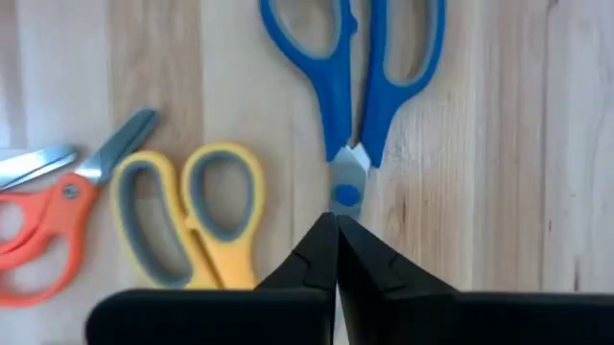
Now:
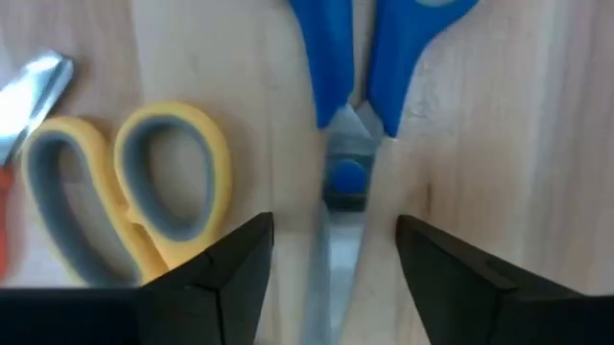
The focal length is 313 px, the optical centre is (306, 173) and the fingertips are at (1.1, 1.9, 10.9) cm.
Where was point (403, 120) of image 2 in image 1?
[384, 157]
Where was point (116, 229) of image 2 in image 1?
[179, 233]
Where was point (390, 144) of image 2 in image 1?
[376, 173]
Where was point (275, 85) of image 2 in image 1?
[297, 132]
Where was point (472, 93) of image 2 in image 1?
[429, 140]
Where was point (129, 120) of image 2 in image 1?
[196, 154]
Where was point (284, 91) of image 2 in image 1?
[303, 136]
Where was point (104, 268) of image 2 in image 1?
[159, 265]
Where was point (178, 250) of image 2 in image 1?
[225, 250]
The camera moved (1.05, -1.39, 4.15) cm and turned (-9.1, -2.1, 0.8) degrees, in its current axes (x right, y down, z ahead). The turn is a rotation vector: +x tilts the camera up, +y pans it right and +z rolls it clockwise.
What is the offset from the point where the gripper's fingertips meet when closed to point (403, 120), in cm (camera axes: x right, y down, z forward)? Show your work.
Match in image 1: (384, 157)
Lens distortion: small
Corrected for the turn = (384, 157) rotated by (9.1, 2.1, -0.8) degrees = (398, 105)
Shift in y = 105 - 120 = -15 px
Pixels from centre = 105 - 173 = -68 px
Depth = (focal length × move down - pixels from centre × move ahead) / shift = (313 × (-1.39) - (-68) × 4.15) / (-15) = (-435.07 - (-282.2)) / (-15) = -152.87 / (-15) = 10.2 cm
Right of the camera = (x - centre x) × depth / focal length = (403 - 306) × 10.2 / 313 = 3.2 cm
Down from the camera = (y - centre y) × depth / focal length = (120 - 173) × 10.2 / 313 = -1.7 cm
From the fingertips = (right, down, depth) - fingertips = (3.2, -1.7, 10.2) - (1.1, 1.9, 10.9) = (2.1, -3.6, -0.7) cm
Is that point where the fingertips would close? no
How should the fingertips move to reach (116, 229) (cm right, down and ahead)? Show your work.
Match in image 1: (179, 233)
Lens distortion: small
Corrected for the turn = (179, 233) rotated by (9.1, 2.1, -0.8) degrees = (195, 184)
Shift in x = 195 - 116 = 79 px
Pixels from centre = 195 - 306 = -111 px
Depth = (focal length × move right - pixels from centre × move ahead) / shift = (313 × 1.05 - (-111) × 4.15) / 79 = (328.65 - (-460.65)) / 79 = 789.3 / 79 = 10.0 cm
Right of the camera = (x - centre x) × depth / focal length = (116 - 306) × 10.0 / 313 = -6.1 cm
Down from the camera = (y - centre y) × depth / focal length = (229 - 173) × 10.0 / 313 = 1.8 cm
From the fingertips = (right, down, depth) - fingertips = (-6.1, 1.8, 10.0) - (1.1, 1.9, 10.9) = (-7.2, -0.1, -0.9) cm
Is that point where the fingertips would close? no
